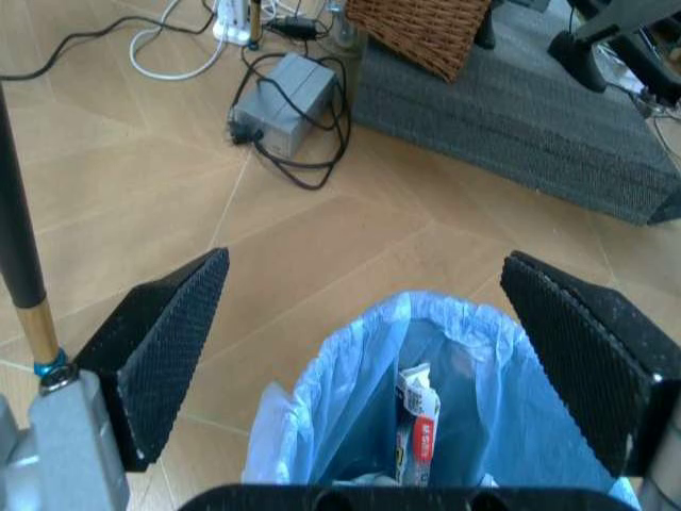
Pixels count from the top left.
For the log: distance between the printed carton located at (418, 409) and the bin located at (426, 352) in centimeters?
3.6 centimeters
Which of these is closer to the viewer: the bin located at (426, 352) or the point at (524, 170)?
the bin located at (426, 352)
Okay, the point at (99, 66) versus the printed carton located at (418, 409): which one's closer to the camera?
the printed carton located at (418, 409)
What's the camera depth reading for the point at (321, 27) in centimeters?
105.7 centimeters
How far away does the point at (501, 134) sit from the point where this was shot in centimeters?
78.2 centimeters
